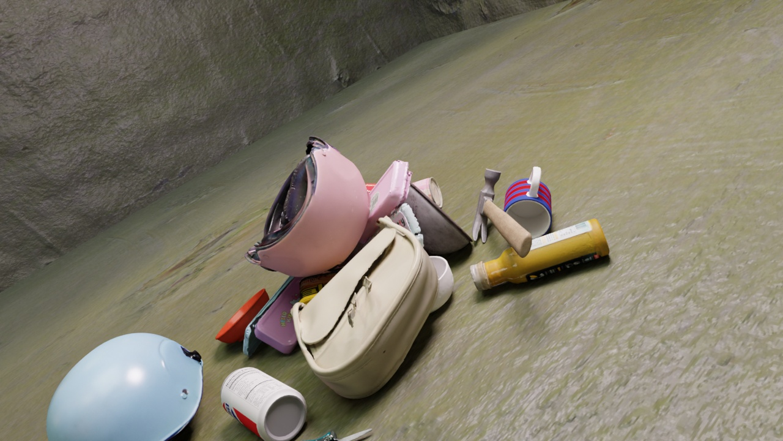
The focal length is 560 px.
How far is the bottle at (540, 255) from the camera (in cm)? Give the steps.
Endpoints: (473, 281), (605, 237)
True size ≈ 19.5 cm
Apparent size = √((605 - 473)² + (281 - 237)²) = 139 px
Depth = focal length · true size / apparent size = 560 · 19.5 / 139 = 78.6 cm
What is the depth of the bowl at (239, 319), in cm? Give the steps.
Endpoints: (267, 293), (222, 342)
True size ≈ 12.0 cm
Apparent size = √((267 - 222)² + (342 - 293)²) = 67 px
Depth = focal length · true size / apparent size = 560 · 12.0 / 67 = 100.3 cm
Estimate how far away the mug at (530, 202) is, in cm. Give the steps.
Endpoints: (533, 166), (533, 238)
True size ≈ 11.4 cm
Apparent size = 238 - 166 = 72 px
Depth = focal length · true size / apparent size = 560 · 11.4 / 72 = 88.7 cm
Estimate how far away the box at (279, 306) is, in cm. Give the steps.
Endpoints: (244, 353), (338, 267)
True size ≈ 22.6 cm
Apparent size = √((338 - 244)² + (353 - 267)²) = 127 px
Depth = focal length · true size / apparent size = 560 · 22.6 / 127 = 99.7 cm
